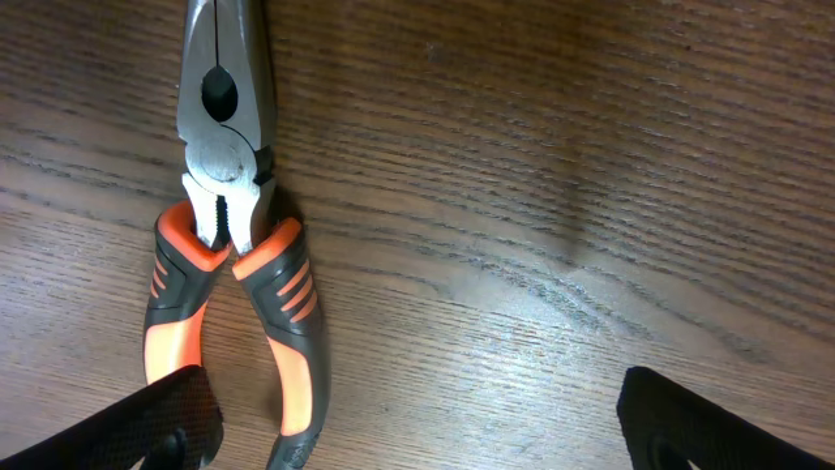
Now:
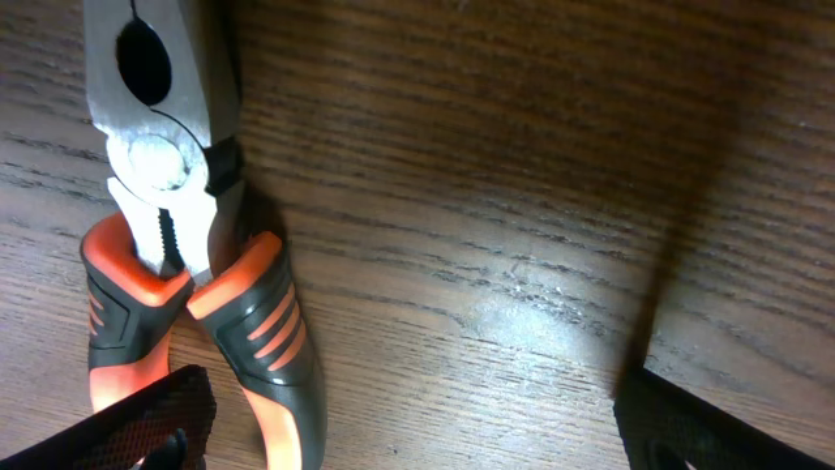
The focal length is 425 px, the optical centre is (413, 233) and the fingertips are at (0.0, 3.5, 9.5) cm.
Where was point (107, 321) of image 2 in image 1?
[168, 285]
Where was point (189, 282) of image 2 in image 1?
[232, 254]
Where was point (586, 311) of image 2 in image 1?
[530, 276]
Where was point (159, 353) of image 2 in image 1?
[200, 317]
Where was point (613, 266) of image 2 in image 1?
[547, 240]
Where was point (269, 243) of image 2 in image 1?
[293, 224]
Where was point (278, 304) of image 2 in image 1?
[299, 270]
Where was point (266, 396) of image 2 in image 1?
[286, 344]
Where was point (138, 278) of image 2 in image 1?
[196, 249]
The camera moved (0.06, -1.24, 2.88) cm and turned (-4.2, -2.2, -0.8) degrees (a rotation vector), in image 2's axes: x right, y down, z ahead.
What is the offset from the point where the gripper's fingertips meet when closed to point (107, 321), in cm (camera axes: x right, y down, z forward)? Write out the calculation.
Same point in image 1: (168, 285)
Lens distortion: small
With the camera's turn undone = (168, 285) rotated by (4.2, 2.2, 0.8) degrees = (190, 250)
Parallax in x = 190 - 107 = 83 px
Pixels from centre = 190 - 413 = -223 px
Depth = (focal length * move right - pixels from centre * move ahead) / parallax = (425 * 0.06 - (-223) * 2.88) / 83 = (25.5 - (-642.24)) / 83 = 667.74 / 83 = 8.0 cm
Right of the camera = (x - centre x) * depth / focal length = (107 - 413) * 8.0 / 425 = -5.8 cm
Down from the camera = (y - centre y) * depth / focal length = (321 - 233) * 8.0 / 425 = 1.7 cm
From the fingertips = (right, down, depth) - fingertips = (-5.8, 1.7, 8.0) - (0.0, 3.5, 9.5) = (-5.8, -1.8, -1.5) cm
Is that point where the fingertips would close? no
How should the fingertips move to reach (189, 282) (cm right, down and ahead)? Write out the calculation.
Same point in image 1: (232, 254)
Lens distortion: small
With the camera's turn undone = (232, 254) rotated by (4.2, 2.2, 0.8) degrees = (251, 220)
Parallax in x = 251 - 189 = 62 px
Pixels from centre = 251 - 413 = -162 px
Depth = (focal length * move right - pixels from centre * move ahead) / parallax = (425 * 0.06 - (-162) * 2.88) / 62 = (25.5 - (-466.56)) / 62 = 492.06 / 62 = 7.9 cm
Right of the camera = (x - centre x) * depth / focal length = (189 - 413) * 7.9 / 425 = -4.2 cm
Down from the camera = (y - centre y) * depth / focal length = (282 - 233) * 7.9 / 425 = 0.9 cm
From the fingertips = (right, down, depth) - fingertips = (-4.2, 0.9, 7.9) - (0.0, 3.5, 9.5) = (-4.2, -2.6, -1.6) cm
Is that point where the fingertips would close? no
